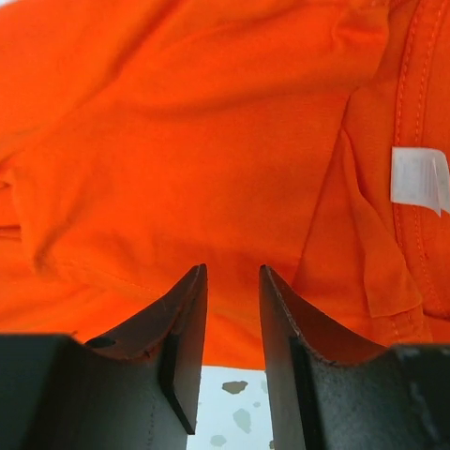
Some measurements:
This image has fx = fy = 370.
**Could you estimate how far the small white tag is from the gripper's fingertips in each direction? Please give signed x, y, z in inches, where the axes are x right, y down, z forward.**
(3.4, -1.6, 0.8)

